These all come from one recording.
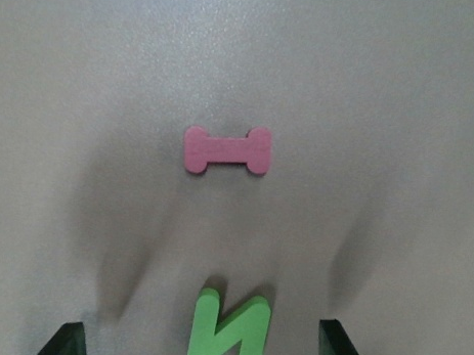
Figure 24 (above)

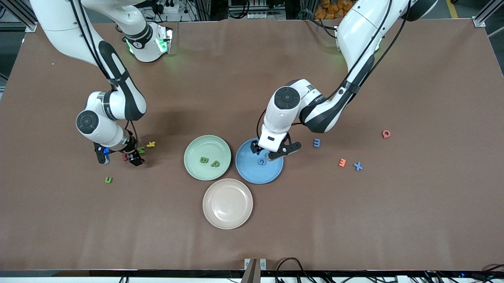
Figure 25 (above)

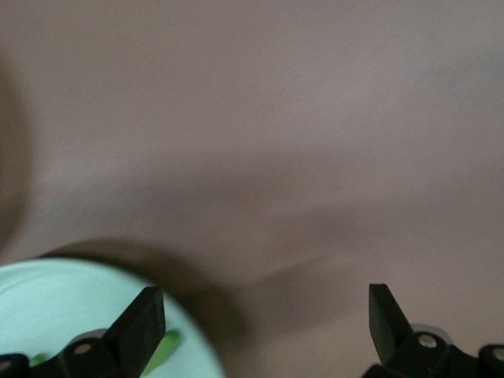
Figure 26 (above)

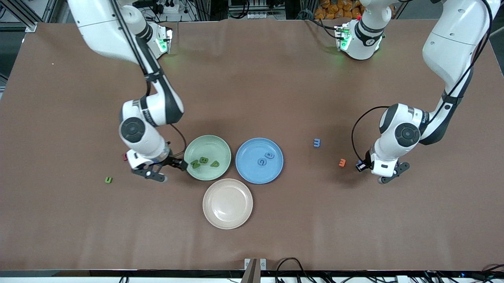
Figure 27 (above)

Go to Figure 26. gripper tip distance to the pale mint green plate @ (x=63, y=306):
14.7 cm
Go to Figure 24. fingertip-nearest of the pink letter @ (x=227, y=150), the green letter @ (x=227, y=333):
the green letter
